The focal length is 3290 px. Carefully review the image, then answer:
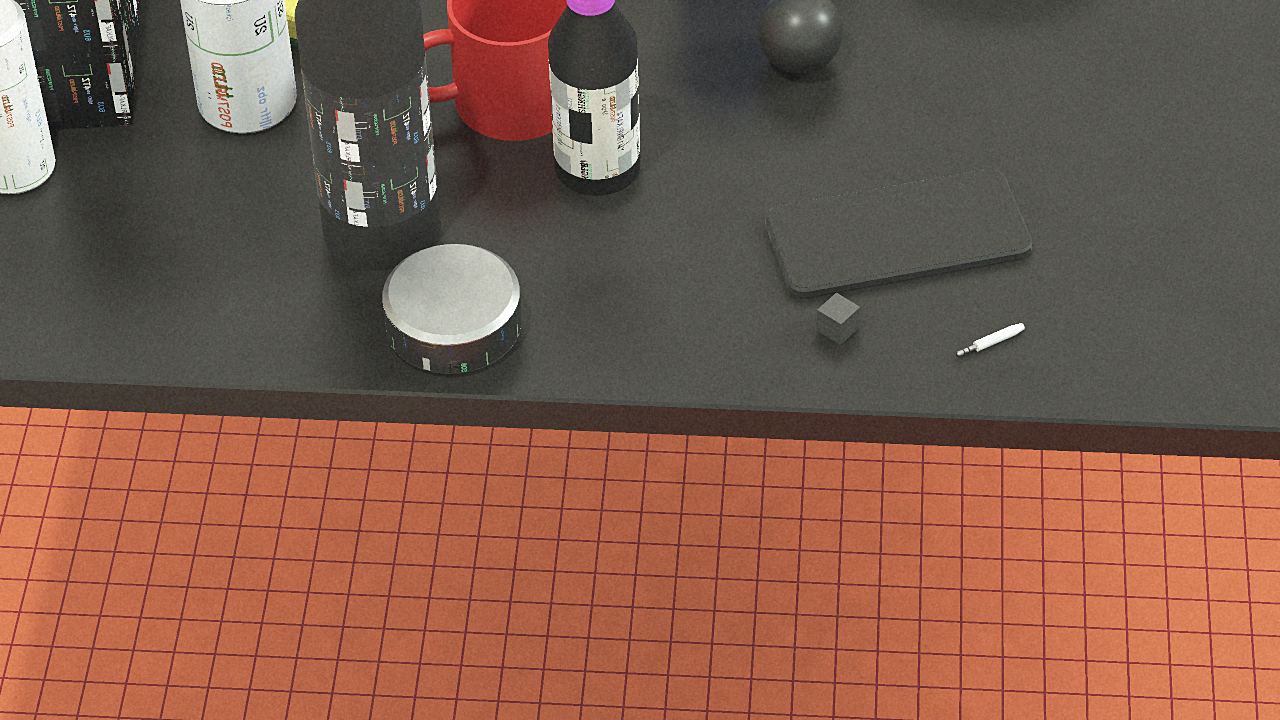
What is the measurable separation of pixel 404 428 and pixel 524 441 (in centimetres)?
10.7

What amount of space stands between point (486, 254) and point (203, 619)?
2.594ft

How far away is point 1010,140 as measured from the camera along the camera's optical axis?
2.155m

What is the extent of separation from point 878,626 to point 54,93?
2.951 ft

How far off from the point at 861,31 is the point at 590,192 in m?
0.238

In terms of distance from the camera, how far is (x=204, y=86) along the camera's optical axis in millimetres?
2149

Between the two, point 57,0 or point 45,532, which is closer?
point 57,0

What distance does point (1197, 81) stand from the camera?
218.9cm

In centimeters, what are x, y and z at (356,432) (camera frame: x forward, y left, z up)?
(287.0, 24.7, -6.3)

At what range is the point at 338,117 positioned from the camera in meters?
1.991

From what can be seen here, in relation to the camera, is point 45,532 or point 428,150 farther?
point 45,532

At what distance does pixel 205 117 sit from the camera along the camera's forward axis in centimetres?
217.4

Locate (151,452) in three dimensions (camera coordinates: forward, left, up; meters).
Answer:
(2.859, 0.425, -0.080)

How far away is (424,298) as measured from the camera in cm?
202.3

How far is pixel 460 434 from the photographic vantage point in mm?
2866

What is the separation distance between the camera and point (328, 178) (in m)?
2.041
